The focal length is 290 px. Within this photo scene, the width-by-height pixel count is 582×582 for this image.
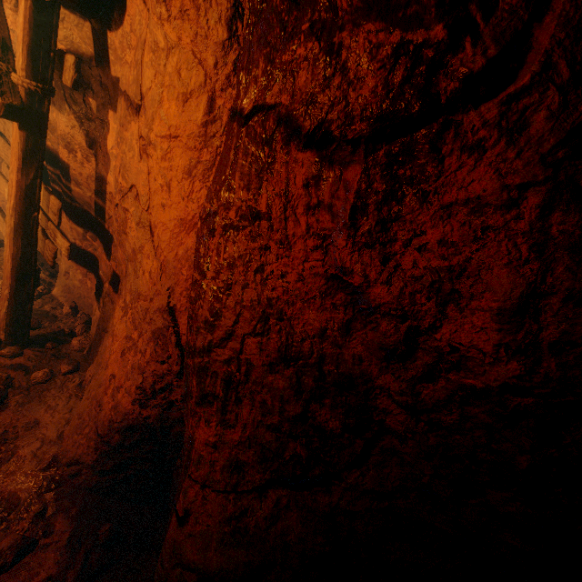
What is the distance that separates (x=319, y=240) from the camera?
142cm

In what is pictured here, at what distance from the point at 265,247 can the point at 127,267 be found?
225 cm

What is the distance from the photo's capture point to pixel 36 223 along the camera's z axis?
3.04 metres

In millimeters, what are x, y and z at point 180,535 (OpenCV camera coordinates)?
(-703, 1553, 1851)

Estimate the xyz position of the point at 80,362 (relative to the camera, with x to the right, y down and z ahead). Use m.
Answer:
(-2.76, 0.94, 3.81)

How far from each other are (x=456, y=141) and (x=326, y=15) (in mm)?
785

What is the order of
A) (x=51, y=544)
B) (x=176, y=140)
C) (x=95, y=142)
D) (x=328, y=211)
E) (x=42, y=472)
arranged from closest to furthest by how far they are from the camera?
(x=328, y=211) < (x=176, y=140) < (x=51, y=544) < (x=42, y=472) < (x=95, y=142)

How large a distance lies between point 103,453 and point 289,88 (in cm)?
312

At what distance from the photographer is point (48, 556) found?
2.19 metres

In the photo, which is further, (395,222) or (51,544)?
(51,544)

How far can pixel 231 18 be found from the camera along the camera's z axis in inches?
65.7

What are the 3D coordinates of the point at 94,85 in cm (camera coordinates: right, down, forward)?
(-206, -215, 305)

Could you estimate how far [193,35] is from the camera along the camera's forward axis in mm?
1842

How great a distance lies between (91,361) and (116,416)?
1.53 metres

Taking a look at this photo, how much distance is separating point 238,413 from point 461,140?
1.76 meters

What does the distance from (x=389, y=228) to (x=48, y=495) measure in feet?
11.1

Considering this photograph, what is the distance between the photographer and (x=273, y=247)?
5.26 feet

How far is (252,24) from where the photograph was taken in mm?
1569

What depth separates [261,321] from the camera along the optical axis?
170cm

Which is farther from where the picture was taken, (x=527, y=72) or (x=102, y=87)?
(x=102, y=87)

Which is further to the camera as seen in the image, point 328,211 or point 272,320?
point 272,320

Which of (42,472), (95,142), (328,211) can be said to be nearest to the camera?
(328,211)

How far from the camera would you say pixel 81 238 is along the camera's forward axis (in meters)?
4.16
